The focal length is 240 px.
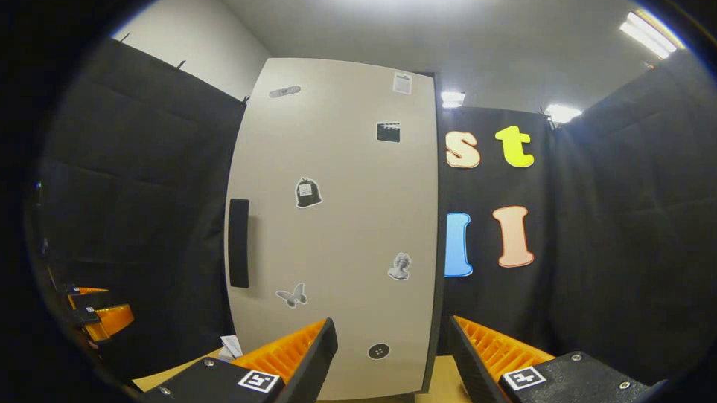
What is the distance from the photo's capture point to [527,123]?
983mm

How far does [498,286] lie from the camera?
79.3cm

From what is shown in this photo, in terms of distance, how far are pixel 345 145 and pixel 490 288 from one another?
0.860 metres

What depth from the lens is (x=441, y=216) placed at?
1.290 ft

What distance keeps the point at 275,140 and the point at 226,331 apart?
93.4cm

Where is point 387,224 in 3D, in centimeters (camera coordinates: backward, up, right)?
(-37.3, -4.1, 4.6)

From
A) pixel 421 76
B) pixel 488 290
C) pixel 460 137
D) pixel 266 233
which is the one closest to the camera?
pixel 266 233

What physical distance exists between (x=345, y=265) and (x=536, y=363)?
1.023 ft

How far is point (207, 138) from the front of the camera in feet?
3.219

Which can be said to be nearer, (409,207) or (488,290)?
(409,207)

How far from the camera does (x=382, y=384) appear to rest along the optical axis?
1.109ft

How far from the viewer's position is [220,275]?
83.4 cm

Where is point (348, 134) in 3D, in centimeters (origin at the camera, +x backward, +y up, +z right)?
(-37.1, 12.3, -1.9)

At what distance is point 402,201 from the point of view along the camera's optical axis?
38.2cm

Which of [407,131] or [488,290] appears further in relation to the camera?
[488,290]

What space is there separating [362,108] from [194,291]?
99.8 cm

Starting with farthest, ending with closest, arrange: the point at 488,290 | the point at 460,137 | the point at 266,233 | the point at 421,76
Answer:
the point at 460,137
the point at 488,290
the point at 421,76
the point at 266,233

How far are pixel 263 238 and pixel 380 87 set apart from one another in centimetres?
35.0

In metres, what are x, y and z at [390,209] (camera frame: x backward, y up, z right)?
(-0.377, -0.014, 0.051)

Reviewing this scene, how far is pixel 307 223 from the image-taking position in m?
0.347

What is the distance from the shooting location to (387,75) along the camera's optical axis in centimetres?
39.8

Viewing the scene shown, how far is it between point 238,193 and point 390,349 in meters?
0.391
